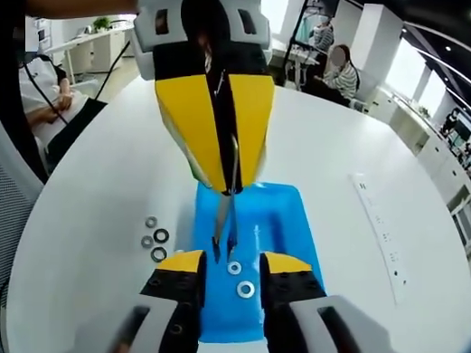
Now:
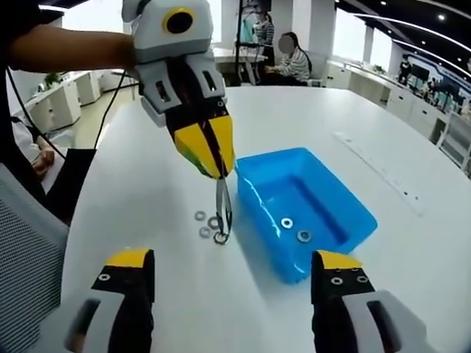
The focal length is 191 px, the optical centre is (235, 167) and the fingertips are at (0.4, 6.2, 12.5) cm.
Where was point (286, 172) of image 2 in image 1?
[267, 207]
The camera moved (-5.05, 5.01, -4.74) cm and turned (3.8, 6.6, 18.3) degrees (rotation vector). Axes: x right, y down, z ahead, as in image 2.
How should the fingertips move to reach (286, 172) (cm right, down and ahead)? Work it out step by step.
In image 1: (267, 207)
Lens distortion: small
Without the rotation = (267, 207) rotated by (-3.8, -6.6, -18.3) degrees = (258, 211)
Disparity in y = 211 - 172 = 39 px
Pixels from centre = 211 - 167 = 44 px
Depth = (focal length * move down - pixels from centre * move ahead) / disparity = (191 * 5.01 - 44 * (-4.74)) / 39 = (956.91 - (-208.56)) / 39 = 1165.47 / 39 = 29.9 cm
Right of the camera: about 8.2 cm
Down from the camera: about 0.8 cm
Offset = (right, down, depth) - fingertips = (8.2, 0.8, 29.9) - (0.4, 6.2, 12.5) = (7.8, -5.4, 17.4) cm
If I closed now, would that point be between the fingertips? no
